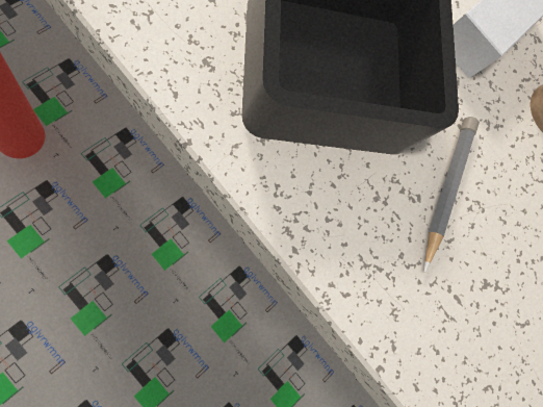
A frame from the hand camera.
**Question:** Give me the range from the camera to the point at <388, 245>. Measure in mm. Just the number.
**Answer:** 224

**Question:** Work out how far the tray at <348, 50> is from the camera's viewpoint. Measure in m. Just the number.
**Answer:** 0.237

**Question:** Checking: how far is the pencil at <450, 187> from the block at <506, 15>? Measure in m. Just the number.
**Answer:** 0.097

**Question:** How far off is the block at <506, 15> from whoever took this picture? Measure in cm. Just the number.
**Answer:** 24.0

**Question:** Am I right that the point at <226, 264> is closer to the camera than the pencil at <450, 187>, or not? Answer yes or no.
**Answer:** No

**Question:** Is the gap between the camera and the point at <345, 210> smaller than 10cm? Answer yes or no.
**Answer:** No

